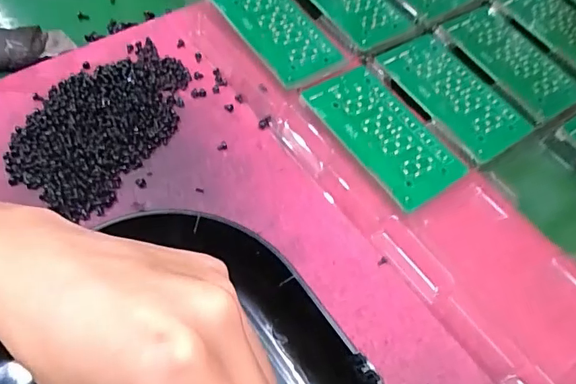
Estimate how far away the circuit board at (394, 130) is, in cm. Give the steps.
Endpoints: (331, 77), (440, 194)
Real size ≈ 10.5 cm
Size in pixels = √((440 - 331)² + (194 - 77)²) = 160 px
Focal length ≈ 490 px
Depth = focal length × real size / size in pixels = 490 × 10.5 / 160 = 32.2 cm
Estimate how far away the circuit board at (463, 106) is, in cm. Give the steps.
Endpoints: (400, 45), (507, 149)
Real size ≈ 10.5 cm
Size in pixels = √((507 - 400)² + (149 - 45)²) = 149 px
Depth = focal length × real size / size in pixels = 490 × 10.5 / 149 = 34.5 cm
